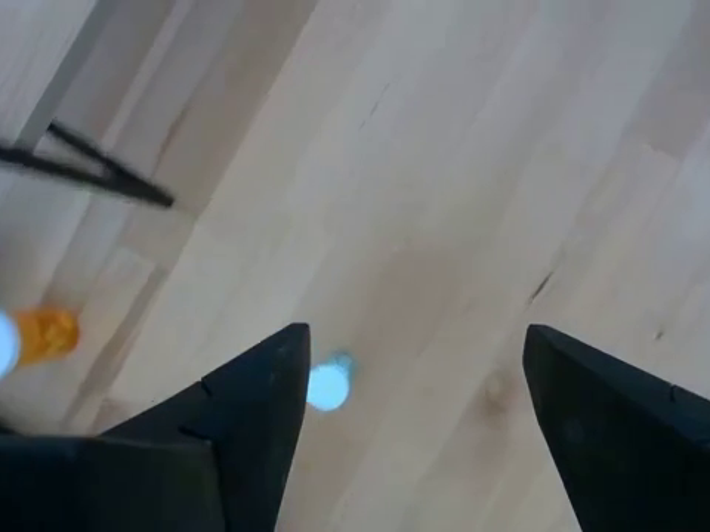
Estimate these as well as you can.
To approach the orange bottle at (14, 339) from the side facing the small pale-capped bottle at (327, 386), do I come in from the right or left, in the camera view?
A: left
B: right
B
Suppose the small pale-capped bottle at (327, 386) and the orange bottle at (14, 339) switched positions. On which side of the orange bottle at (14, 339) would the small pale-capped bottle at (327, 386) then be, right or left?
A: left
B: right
A
